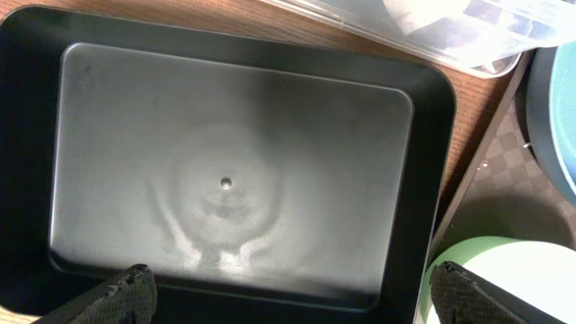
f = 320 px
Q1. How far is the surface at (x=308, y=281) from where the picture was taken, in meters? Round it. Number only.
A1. 0.24

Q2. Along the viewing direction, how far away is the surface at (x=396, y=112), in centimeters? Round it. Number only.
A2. 23

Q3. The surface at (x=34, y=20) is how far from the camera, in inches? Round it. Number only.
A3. 7

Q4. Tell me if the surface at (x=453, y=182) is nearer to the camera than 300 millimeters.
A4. Yes.

